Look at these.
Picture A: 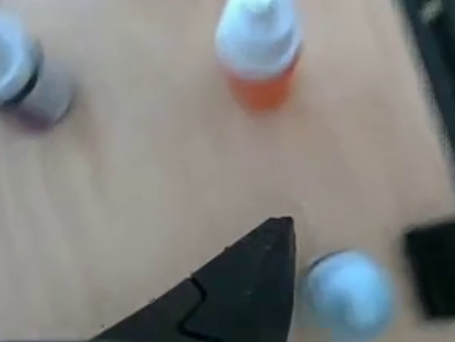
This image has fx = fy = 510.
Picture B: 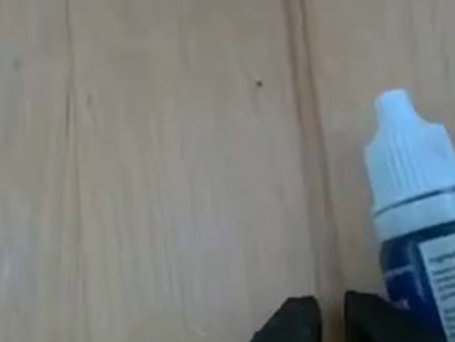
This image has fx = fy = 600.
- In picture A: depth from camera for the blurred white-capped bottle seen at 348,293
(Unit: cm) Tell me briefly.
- Approximately 10.9 cm.
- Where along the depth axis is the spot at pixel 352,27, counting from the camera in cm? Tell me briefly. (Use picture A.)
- The camera is 14.2 cm from the spot at pixel 352,27.
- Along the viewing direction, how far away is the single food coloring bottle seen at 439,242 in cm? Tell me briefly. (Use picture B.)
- About 9.4 cm from the camera.
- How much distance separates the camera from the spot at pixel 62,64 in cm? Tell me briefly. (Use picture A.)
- It's about 14.4 cm away.
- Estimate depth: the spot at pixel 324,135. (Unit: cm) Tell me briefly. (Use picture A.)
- The spot at pixel 324,135 sits about 13.8 cm away.
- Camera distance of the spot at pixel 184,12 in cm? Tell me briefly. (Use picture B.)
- Approximately 12.6 cm.
